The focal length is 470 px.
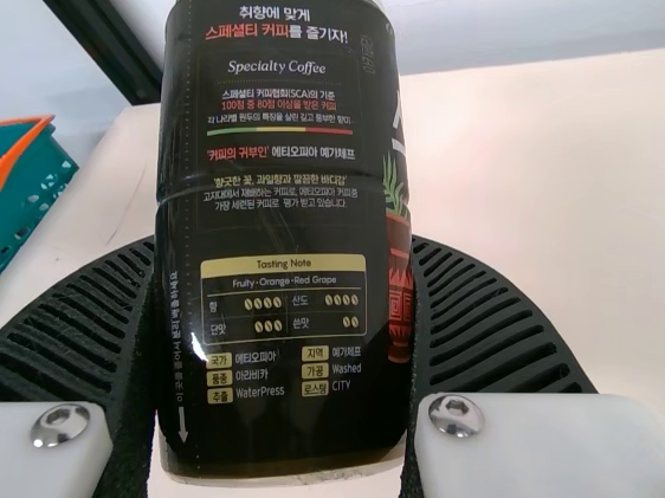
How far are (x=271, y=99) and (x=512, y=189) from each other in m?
0.244

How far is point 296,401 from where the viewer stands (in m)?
0.085

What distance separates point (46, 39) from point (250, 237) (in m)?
0.654

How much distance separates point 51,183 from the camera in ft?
1.707

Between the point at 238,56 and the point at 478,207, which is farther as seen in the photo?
the point at 478,207

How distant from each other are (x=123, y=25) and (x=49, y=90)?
0.819ft

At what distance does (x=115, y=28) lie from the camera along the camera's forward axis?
497 mm

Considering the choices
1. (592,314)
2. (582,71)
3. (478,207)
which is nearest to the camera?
(592,314)

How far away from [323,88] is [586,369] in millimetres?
204

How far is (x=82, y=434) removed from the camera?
0.196ft

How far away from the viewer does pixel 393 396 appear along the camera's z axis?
0.300 ft

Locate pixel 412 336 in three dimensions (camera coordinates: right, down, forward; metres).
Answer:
(0.016, 0.018, 0.095)

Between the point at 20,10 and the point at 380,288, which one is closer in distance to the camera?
the point at 380,288

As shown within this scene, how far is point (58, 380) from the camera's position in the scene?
72 millimetres

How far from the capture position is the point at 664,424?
203 mm

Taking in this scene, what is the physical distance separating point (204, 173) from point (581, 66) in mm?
342

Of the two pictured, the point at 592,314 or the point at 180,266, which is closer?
the point at 180,266

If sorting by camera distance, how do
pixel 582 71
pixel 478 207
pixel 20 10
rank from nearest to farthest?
pixel 478 207, pixel 582 71, pixel 20 10

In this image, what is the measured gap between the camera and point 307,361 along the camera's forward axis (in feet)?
0.281

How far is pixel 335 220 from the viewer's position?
9.0 cm

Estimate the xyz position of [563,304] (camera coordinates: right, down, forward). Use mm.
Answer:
(123, 30, 247)

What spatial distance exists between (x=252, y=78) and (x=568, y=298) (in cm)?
22.0

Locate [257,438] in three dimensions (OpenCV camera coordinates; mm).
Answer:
(-14, 34, 83)
